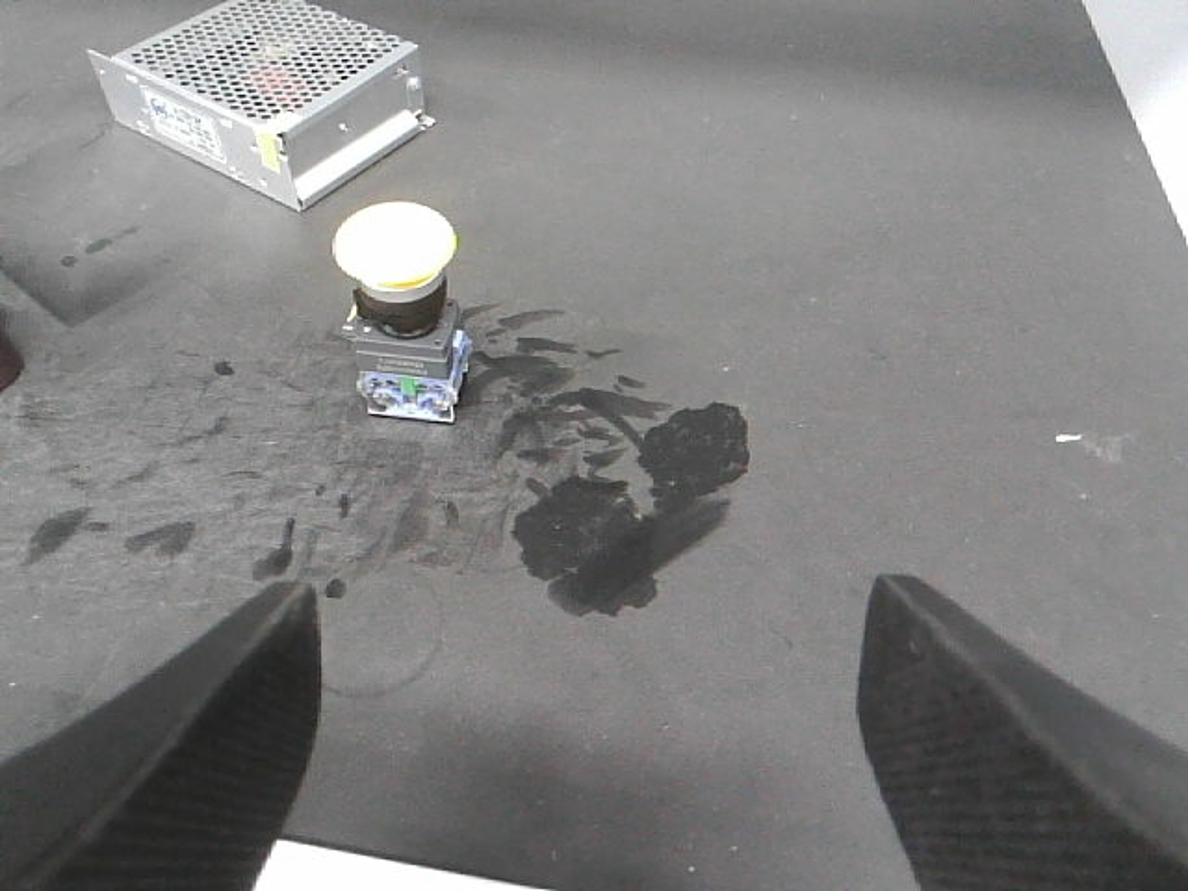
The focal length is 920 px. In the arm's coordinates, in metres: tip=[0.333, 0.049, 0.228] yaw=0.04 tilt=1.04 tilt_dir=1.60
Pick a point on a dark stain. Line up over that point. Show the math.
Dark stain: pixel (171, 539)
Where the gripper would land: below the picture
Offset right in the picture ~ -0.133 m
Offset up in the picture ~ 0.106 m
Picture right, in the arm's axes = (cos(yaw), sin(yaw)) = (cos(0.04), sin(0.04)) = (0.999, 0.040)
Picture up, in the arm's axes = (-sin(yaw), cos(yaw)) = (-0.040, 0.999)
Move = offset right * picture right + offset up * picture up = -0.133 * (0.999, 0.040) + 0.106 * (-0.040, 0.999) = (-0.137, 0.101) m
New position = tip + move = (0.333, 0.049) + (-0.137, 0.101) = (0.196, 0.150) m
Length of the move = sqrt((-0.137)**2 + 0.101**2) = 0.170 m
Lined up to begin with (within 0.02 m)? 0.170 >= 0.02, so no
